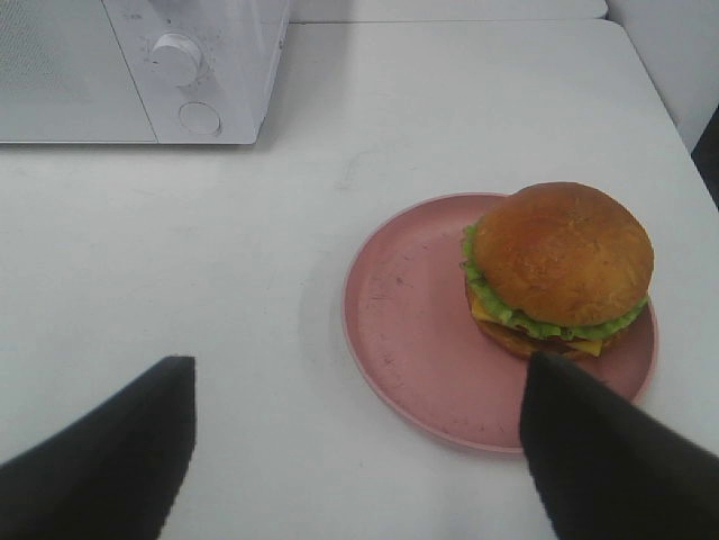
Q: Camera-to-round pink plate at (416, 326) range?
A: 40.1 cm
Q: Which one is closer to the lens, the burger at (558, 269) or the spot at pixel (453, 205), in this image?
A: the burger at (558, 269)
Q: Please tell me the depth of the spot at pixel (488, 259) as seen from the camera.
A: 34.9 cm
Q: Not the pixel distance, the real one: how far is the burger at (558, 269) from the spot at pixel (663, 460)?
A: 25.7 cm
